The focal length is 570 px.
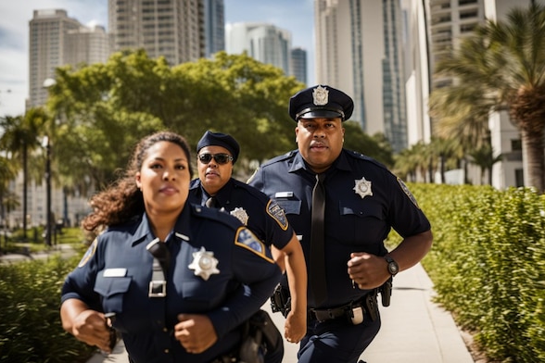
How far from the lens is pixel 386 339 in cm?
694

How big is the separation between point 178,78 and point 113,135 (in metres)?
6.96

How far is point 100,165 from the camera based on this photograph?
34.4 metres

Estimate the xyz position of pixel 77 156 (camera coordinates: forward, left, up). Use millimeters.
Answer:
(35451, 12079, 1579)

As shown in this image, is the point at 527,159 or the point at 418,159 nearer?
the point at 527,159

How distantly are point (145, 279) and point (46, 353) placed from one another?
4.15 meters

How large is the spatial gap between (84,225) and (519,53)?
17.6 m

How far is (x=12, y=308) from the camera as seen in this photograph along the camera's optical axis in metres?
5.53

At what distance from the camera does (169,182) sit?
2.14 meters

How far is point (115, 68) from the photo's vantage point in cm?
3675

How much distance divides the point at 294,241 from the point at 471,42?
16839 mm

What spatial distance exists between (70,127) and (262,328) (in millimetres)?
35895

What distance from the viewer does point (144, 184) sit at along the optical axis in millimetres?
2192

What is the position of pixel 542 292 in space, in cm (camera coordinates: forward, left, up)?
(350, -163, -67)

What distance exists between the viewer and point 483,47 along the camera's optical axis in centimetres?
1807

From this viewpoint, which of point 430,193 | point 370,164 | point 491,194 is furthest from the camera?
point 430,193

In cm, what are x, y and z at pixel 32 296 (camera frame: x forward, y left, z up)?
(632, 264, -127)

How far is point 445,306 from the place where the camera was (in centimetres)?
841

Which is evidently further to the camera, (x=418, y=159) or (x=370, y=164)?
(x=418, y=159)

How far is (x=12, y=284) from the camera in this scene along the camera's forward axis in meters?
6.70

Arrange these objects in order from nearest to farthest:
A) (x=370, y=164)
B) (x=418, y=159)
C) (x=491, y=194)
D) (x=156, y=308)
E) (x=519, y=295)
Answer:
(x=156, y=308) → (x=370, y=164) → (x=519, y=295) → (x=491, y=194) → (x=418, y=159)

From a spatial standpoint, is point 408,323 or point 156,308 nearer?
point 156,308

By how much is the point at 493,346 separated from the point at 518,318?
2.57 feet
